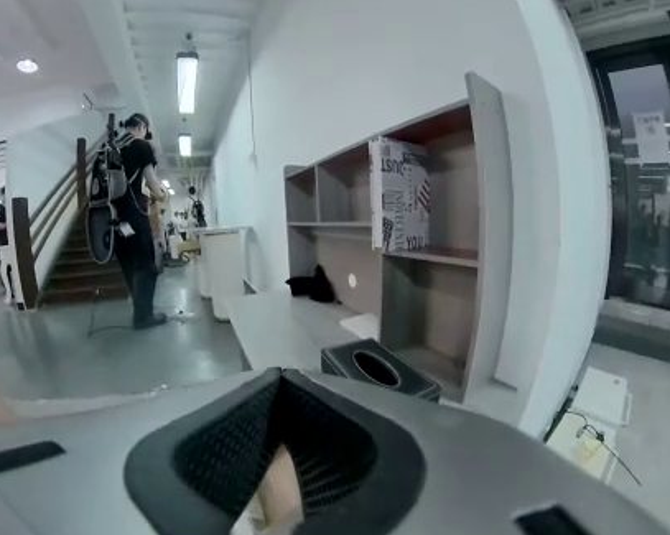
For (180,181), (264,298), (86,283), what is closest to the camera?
(264,298)

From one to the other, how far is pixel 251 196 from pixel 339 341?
1881 millimetres

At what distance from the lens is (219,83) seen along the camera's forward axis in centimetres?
246.2

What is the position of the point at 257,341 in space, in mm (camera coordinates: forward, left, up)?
(718, 230, -230)

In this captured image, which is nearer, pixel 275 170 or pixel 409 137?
pixel 409 137

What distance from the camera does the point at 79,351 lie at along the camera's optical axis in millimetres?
1197

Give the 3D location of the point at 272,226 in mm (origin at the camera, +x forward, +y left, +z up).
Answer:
(1798, 465, 310)

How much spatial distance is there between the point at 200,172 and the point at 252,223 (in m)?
2.292

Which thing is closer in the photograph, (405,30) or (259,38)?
(405,30)

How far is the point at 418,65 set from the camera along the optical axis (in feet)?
1.850

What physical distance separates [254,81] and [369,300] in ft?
6.676

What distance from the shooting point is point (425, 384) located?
1.310 feet

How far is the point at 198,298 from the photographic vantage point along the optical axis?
2.520 m

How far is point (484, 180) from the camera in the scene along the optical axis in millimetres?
389

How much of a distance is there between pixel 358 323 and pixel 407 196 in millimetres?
459

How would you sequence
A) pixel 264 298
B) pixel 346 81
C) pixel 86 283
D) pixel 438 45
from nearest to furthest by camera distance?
pixel 438 45 < pixel 346 81 < pixel 264 298 < pixel 86 283

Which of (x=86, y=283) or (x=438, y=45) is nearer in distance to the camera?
(x=438, y=45)

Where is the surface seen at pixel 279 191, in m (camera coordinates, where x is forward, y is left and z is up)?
(1.574, 0.364, 0.508)

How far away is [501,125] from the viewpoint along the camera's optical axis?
0.410 meters

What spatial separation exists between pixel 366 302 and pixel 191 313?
1.838 metres

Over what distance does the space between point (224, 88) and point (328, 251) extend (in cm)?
308.1

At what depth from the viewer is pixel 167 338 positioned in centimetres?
159.3

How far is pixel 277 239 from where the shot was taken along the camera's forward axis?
1736mm
